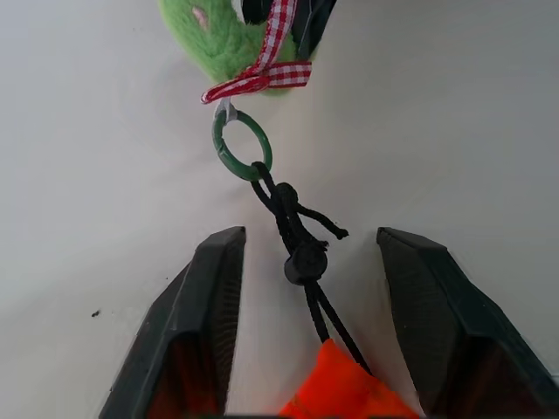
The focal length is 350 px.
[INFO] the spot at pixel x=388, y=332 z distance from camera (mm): 94
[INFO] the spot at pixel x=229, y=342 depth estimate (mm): 87
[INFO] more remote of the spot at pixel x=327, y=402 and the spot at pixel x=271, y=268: spot at pixel x=271, y=268
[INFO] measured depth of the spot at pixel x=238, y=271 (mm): 102
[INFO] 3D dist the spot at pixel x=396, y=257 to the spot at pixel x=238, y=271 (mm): 45
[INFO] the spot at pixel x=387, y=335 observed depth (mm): 94
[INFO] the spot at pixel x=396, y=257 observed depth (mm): 95
